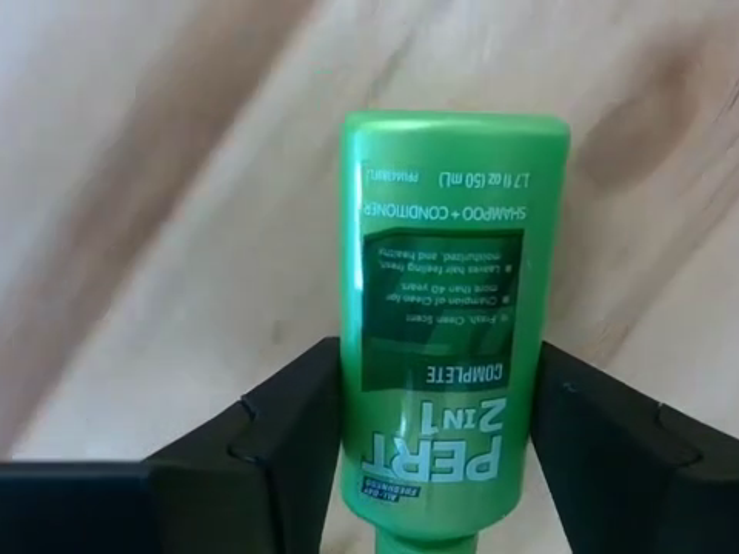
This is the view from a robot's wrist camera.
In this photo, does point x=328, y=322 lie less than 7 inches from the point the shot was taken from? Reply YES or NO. YES
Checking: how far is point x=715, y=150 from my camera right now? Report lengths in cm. 10.5
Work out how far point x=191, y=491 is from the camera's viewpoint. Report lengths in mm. 42
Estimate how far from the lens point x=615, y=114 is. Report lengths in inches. 4.0
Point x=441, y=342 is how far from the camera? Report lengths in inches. 3.3
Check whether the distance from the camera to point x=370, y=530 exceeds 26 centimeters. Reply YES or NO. NO
